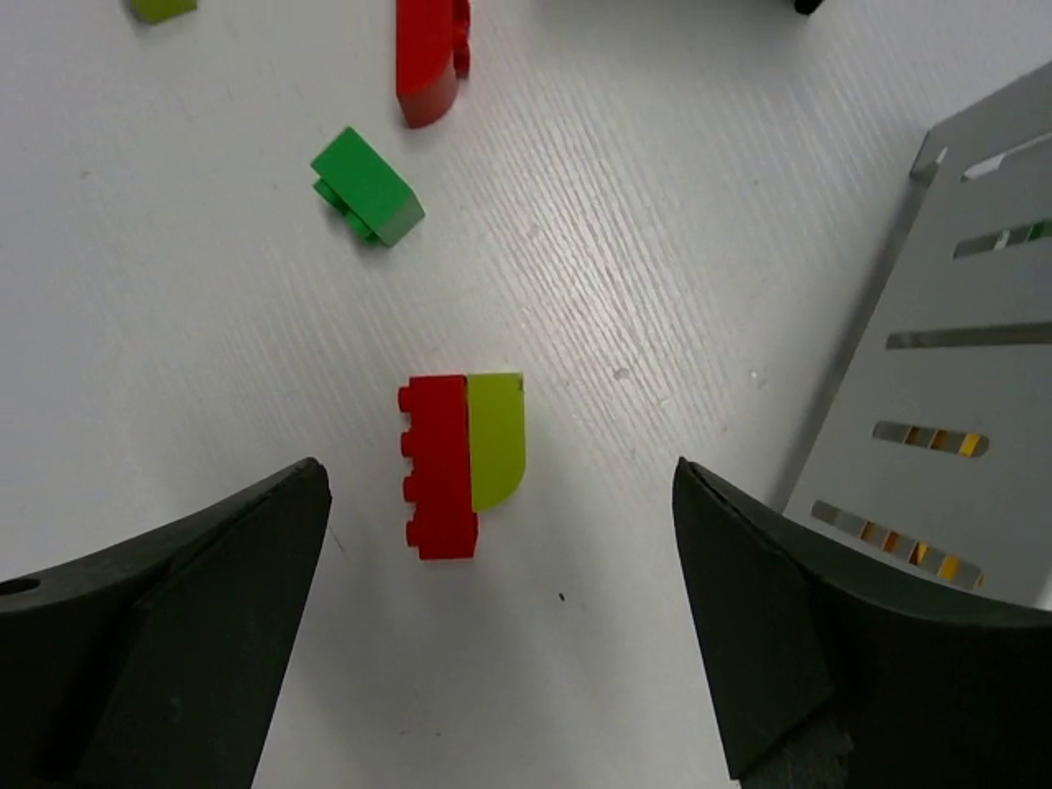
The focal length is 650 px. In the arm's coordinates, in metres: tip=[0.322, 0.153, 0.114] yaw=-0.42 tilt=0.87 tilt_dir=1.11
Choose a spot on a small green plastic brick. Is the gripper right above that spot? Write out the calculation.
Small green plastic brick: at (359, 184)
Going straight down, the gripper lands at: (497, 449)
Offset right in the picture ≈ -0.047 m
Offset up in the picture ≈ 0.090 m
Picture right, in the arm's axes = (cos(yaw), sin(yaw)) = (cos(-0.42), sin(-0.42)) = (0.913, -0.408)
Picture up, in the arm's axes = (-sin(yaw), cos(yaw)) = (0.408, 0.913)
Move = offset right × picture right + offset up × picture up = -0.047 × (0.913, -0.408) + 0.090 × (0.408, 0.913) = (-0.006, 0.101) m
Goal = tip + move = (0.322, 0.153) + (-0.006, 0.101) = (0.316, 0.254) m
Distance to move = √((-0.006)² + 0.101²) = 0.101 m
Lined up (within 0.02 m)? 0.101 ≥ 0.02, so no
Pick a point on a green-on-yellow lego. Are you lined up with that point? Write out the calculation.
Green-on-yellow lego: at (495, 393)
Going straight down, the gripper lands at: (497, 449)
Offset right in the picture ≈ 0.000 m
Offset up in the picture ≈ 0.020 m
Picture right, in the arm's axes = (cos(yaw), sin(yaw)) = (cos(-0.42), sin(-0.42)) = (0.913, -0.408)
Picture up, in the arm's axes = (-sin(yaw), cos(yaw)) = (0.408, 0.913)
Move = offset right × picture right + offset up × picture up = 0.000 × (0.913, -0.408) + 0.020 × (0.408, 0.913) = (0.008, 0.018) m
Goal = tip + move = (0.322, 0.153) + (0.008, 0.018) = (0.330, 0.171) m
Distance to move = √(0.008² + 0.018²) = 0.01970 m
Lined up (within 0.02 m)? 0.01970 < 0.02, so yes
